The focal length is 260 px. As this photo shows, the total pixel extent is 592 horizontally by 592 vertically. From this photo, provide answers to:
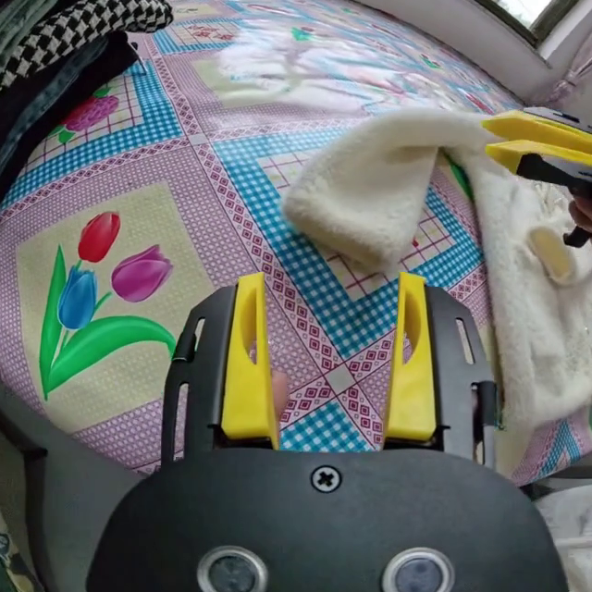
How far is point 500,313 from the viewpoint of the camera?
24.3 cm

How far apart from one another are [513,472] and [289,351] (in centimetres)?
32.3

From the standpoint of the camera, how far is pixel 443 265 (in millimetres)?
279

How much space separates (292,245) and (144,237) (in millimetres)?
140

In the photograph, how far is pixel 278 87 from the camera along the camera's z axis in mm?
340

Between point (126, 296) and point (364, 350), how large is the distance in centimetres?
21.4

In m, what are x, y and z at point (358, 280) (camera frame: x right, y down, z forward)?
(0.060, -0.015, 0.248)

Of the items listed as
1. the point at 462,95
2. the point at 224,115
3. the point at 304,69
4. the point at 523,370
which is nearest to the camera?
the point at 523,370

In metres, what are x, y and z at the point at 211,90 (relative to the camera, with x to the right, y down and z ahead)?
(-0.137, -0.298, 0.304)

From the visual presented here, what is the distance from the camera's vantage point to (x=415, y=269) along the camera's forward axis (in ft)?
0.87

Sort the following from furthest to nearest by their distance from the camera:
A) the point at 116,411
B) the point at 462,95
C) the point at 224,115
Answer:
1. the point at 462,95
2. the point at 224,115
3. the point at 116,411

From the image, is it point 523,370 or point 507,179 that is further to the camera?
point 507,179

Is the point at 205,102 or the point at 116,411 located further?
the point at 205,102

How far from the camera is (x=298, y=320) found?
22.4 cm

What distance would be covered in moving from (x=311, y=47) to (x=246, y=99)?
344 mm

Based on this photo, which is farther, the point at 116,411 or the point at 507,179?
the point at 507,179

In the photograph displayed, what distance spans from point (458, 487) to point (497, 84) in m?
2.25

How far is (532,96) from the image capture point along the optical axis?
1056 millimetres

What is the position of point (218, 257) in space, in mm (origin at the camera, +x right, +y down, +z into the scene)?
(-70, -33, 228)

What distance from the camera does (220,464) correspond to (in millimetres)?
53

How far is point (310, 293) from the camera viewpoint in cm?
23.4

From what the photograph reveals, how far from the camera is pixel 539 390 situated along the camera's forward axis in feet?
0.72

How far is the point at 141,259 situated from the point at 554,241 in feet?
1.84
